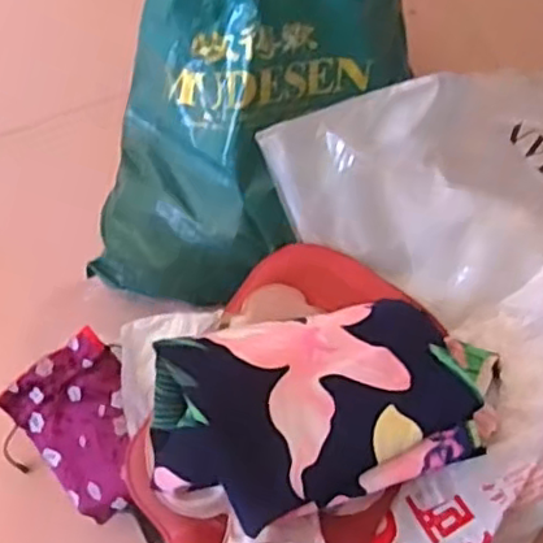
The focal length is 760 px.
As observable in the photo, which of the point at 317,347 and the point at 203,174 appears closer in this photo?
the point at 317,347

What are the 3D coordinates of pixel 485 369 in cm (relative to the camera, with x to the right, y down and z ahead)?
(14.7, 6.7, 52.1)

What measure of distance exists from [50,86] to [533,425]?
4.286 feet

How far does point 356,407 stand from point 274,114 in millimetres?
207

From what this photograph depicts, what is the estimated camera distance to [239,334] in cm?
48.0

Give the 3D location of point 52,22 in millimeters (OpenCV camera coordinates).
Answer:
(-436, -495, 1519)

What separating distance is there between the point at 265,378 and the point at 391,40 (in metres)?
0.279

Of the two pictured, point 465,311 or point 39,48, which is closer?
point 465,311

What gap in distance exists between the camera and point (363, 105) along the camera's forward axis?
1.701 feet

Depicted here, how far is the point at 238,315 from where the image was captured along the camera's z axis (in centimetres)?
52.3

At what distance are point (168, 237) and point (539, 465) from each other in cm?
30.6

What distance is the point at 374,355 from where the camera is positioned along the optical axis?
48.3 centimetres

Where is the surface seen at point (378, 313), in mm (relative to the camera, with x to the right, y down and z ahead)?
(72, 28, 512)

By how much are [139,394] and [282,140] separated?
20.2 centimetres

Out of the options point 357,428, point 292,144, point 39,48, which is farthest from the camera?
point 39,48

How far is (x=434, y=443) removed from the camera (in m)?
0.483

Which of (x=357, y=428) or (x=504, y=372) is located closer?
(x=357, y=428)

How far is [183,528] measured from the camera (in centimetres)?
48.5

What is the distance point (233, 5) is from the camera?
489mm

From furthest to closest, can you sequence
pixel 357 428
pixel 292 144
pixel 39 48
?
pixel 39 48 > pixel 292 144 > pixel 357 428

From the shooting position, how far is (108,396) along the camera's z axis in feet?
1.778

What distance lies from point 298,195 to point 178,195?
9.1cm

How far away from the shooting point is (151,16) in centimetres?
52.5
